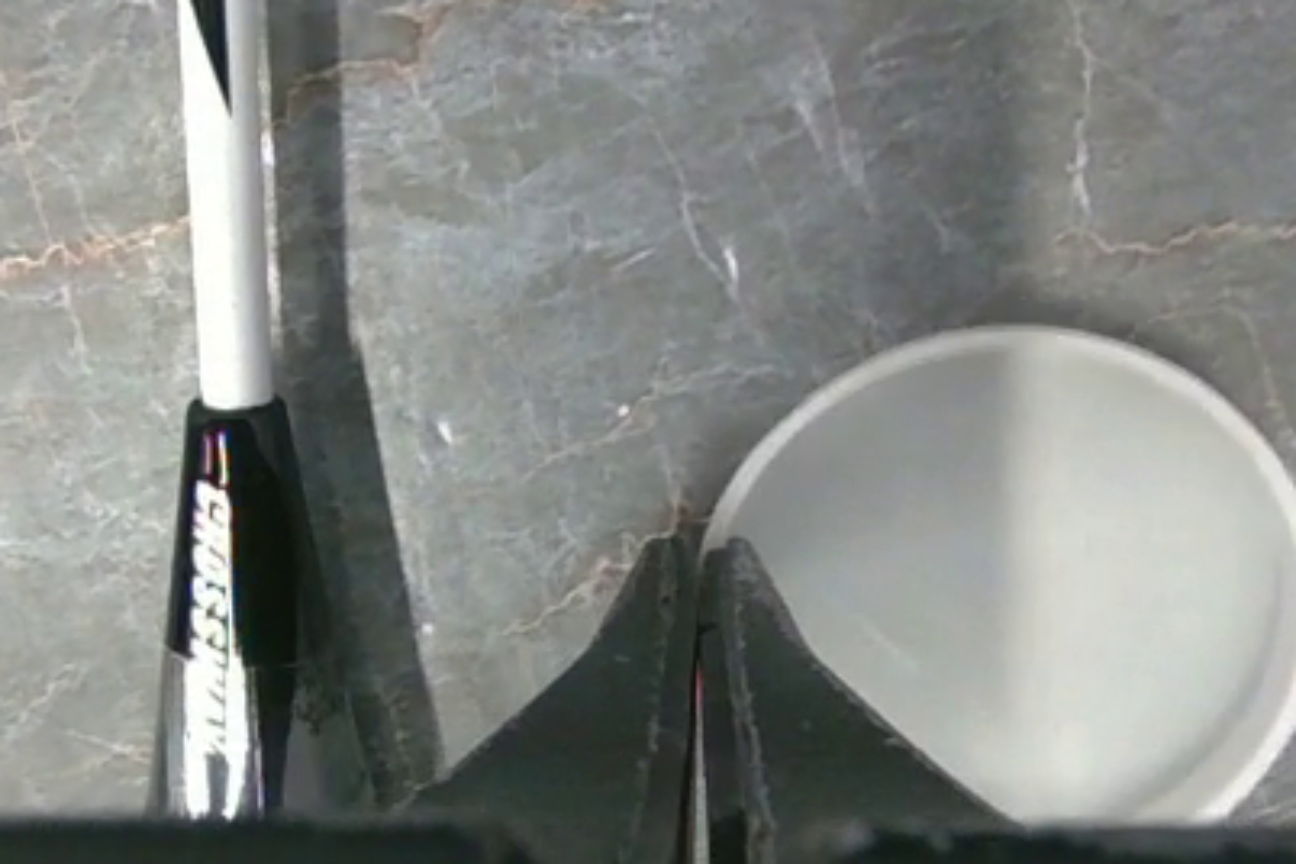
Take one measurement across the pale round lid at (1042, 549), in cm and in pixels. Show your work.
Physical size ≈ 6.6 cm
Edge pixels: (849, 373), (1273, 760)
Size in pixels = sqrt((1273 - 849)^2 + (760 - 373)^2) = 574 px
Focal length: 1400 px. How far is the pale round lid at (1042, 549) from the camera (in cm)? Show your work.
Distance from the camera = focal length * physical size / size in pixels = 1400 * 6.6 / 574 = 16.1 cm
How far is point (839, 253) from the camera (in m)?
0.14
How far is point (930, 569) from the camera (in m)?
0.15
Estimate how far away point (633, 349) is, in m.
0.15
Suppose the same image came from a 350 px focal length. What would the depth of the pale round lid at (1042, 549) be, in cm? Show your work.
Distance from the camera = focal length * physical size / size in pixels = 350 * 6.6 / 574 = 4.0 cm
